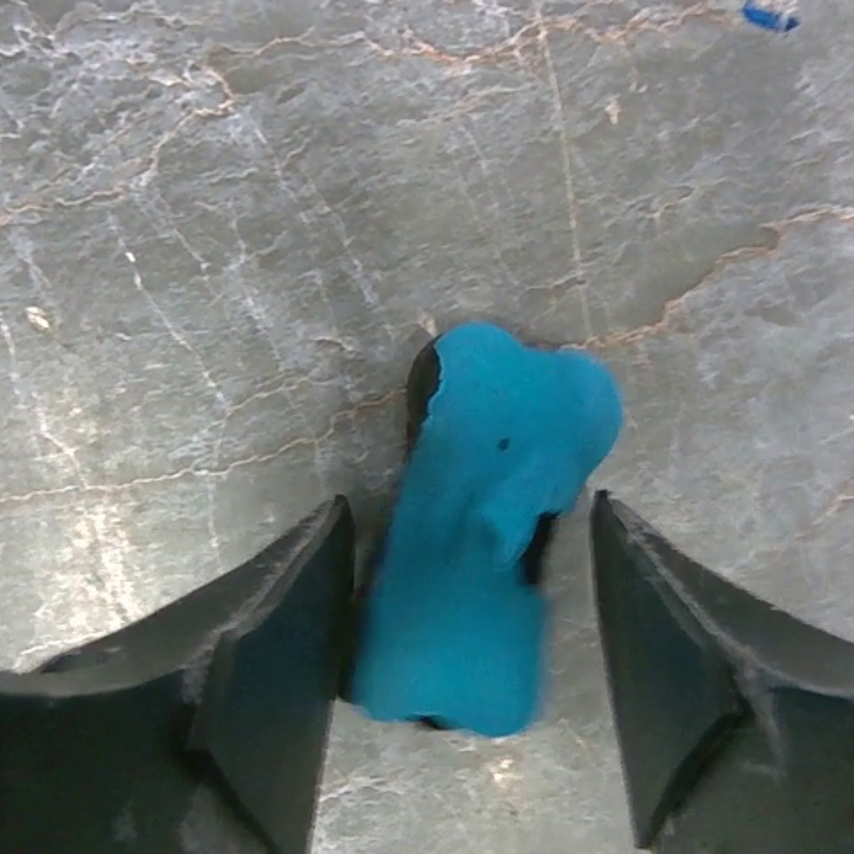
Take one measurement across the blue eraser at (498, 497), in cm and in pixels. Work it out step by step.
Physical size ≈ 6.9 cm
Edge pixels: (440, 721), (537, 349)
Apparent size = √((537 - 440)² + (721 - 349)²) = 384 px
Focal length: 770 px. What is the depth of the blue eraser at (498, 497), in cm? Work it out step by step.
Distance from the camera = focal length × physical size / apparent size = 770 × 6.9 / 384 = 13.8 cm
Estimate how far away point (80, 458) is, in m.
0.15
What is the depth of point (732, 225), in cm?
16.3
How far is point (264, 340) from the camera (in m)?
0.15
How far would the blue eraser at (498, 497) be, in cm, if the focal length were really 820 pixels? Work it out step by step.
Distance from the camera = focal length × physical size / apparent size = 820 × 6.9 / 384 = 14.7 cm
